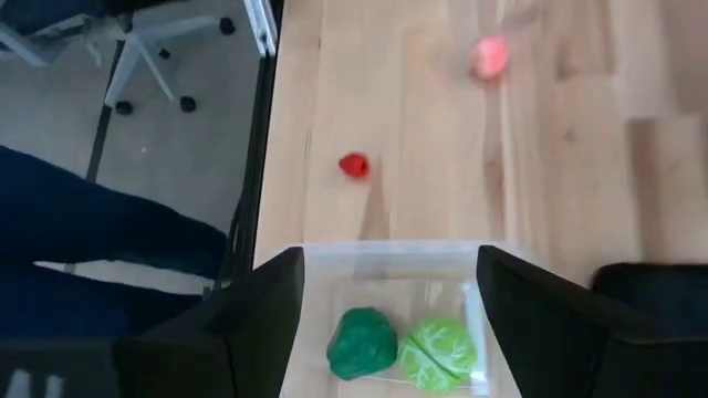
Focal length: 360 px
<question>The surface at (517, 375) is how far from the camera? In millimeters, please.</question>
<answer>84 millimeters</answer>
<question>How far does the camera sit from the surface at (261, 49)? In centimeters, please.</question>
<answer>39.7 centimeters</answer>
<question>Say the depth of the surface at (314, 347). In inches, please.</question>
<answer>11.9 inches</answer>
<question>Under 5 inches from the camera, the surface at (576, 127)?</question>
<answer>no</answer>
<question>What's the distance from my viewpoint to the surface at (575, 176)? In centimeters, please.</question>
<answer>27.3 centimeters</answer>
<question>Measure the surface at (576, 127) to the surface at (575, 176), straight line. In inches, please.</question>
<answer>1.6 inches</answer>
